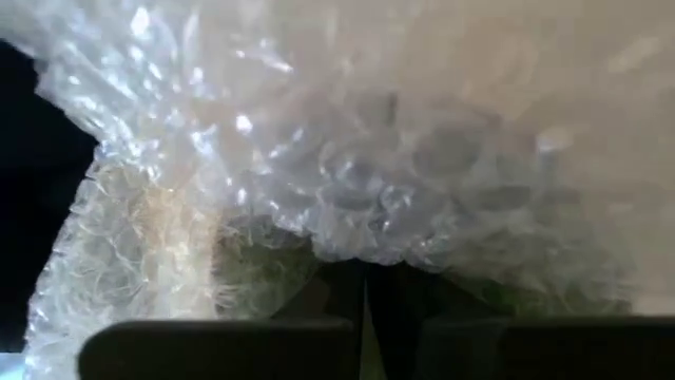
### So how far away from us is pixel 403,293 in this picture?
about 2.7 inches

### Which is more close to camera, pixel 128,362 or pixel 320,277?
pixel 128,362

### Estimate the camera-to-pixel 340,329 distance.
about 1.3 inches

